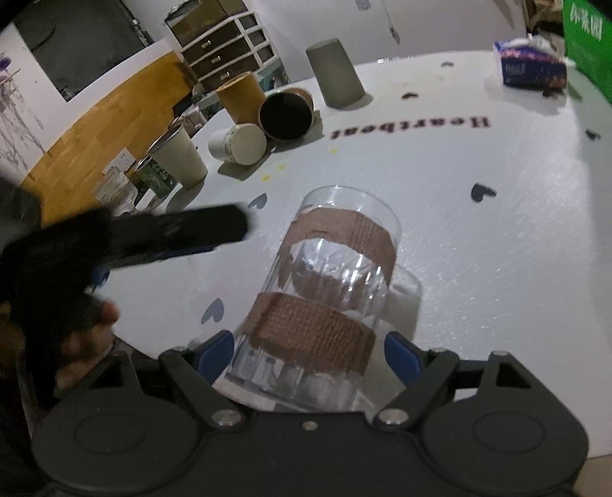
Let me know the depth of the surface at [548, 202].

About 18.1 centimetres.

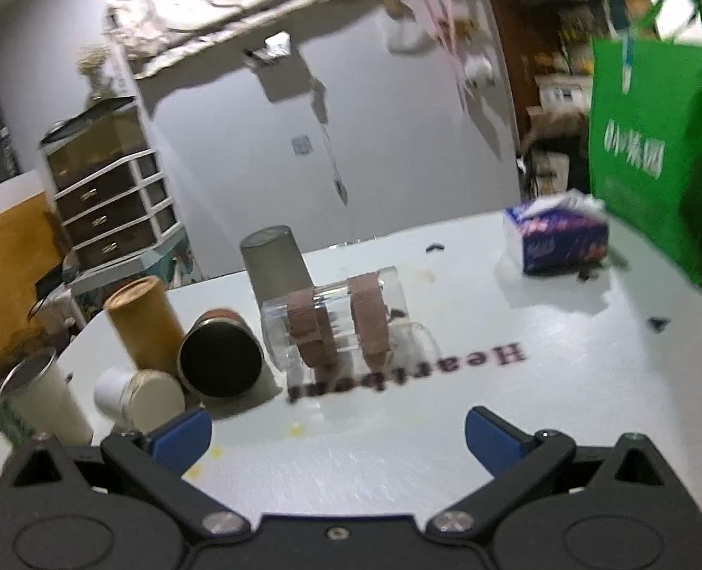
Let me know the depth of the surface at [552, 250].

About 41.5 centimetres.

